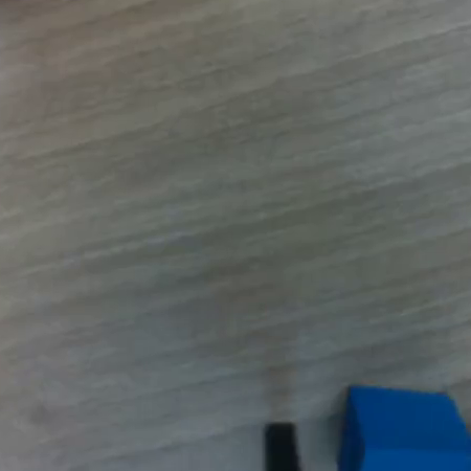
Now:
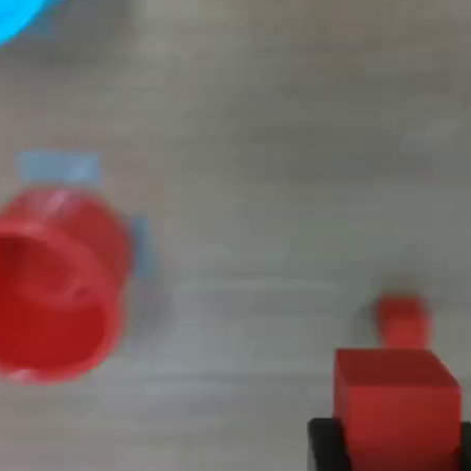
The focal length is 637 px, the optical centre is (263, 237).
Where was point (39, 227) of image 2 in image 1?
out of view
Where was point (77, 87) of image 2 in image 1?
out of view
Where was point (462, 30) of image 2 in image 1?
out of view
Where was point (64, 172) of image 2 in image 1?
out of view
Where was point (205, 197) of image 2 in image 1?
out of view
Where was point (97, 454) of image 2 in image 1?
out of view
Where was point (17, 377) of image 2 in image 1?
out of view
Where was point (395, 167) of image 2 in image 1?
out of view
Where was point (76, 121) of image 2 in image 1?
out of view
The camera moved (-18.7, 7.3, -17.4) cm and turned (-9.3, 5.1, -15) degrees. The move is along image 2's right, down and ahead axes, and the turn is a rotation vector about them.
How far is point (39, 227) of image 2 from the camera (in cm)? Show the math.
In image 1: out of view, so can't triangulate
Depth ≈ 31.2 cm
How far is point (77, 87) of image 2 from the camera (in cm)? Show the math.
In image 1: out of view, so can't triangulate
Depth ≈ 34.0 cm
